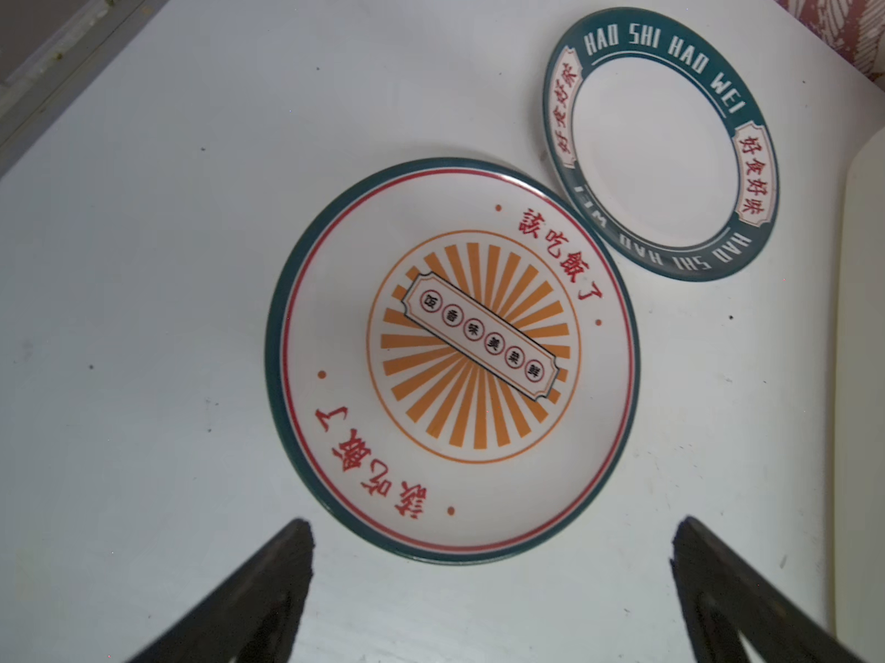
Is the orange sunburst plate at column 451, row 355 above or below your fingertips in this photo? above
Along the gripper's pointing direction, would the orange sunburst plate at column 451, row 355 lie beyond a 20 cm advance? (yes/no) no
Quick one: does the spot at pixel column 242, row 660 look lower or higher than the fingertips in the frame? lower
